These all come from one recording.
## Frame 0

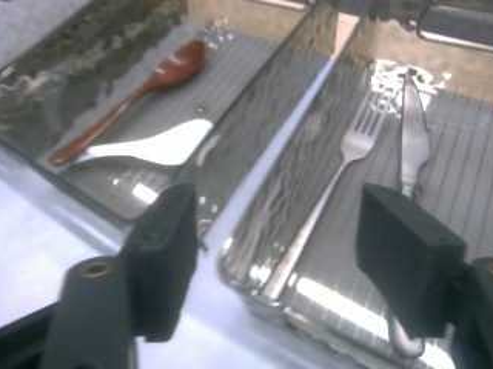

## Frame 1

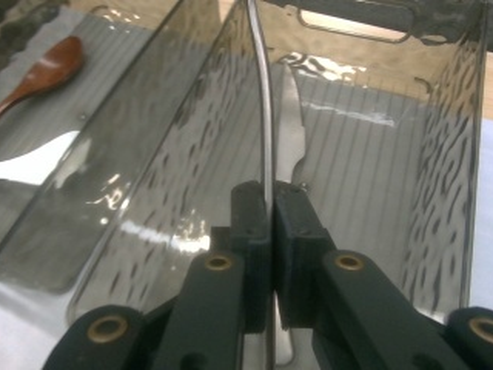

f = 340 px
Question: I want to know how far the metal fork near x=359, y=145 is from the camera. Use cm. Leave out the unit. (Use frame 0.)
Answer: 26.8

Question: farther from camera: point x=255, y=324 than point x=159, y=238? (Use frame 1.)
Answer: No.

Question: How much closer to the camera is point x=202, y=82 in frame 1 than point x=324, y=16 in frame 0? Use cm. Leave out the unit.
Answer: 6.3

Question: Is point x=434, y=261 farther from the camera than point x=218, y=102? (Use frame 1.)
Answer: No.

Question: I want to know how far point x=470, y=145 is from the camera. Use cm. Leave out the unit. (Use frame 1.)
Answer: 17.0

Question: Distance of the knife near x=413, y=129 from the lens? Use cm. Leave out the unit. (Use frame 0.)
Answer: 26.9

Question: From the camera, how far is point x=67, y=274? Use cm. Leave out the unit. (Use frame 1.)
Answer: 21.0

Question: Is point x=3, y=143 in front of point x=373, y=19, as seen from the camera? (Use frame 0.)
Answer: Yes.

